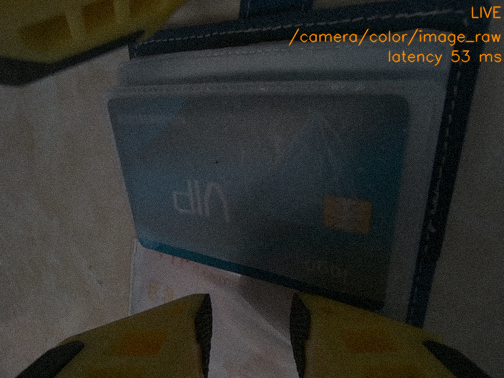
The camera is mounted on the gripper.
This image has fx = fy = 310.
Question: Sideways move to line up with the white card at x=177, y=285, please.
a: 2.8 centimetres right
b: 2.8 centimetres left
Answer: b: 2.8 centimetres left

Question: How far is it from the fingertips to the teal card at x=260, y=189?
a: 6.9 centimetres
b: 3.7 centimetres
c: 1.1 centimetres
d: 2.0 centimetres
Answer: b: 3.7 centimetres

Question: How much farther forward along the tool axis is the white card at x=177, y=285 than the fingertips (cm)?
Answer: 2.0 centimetres.

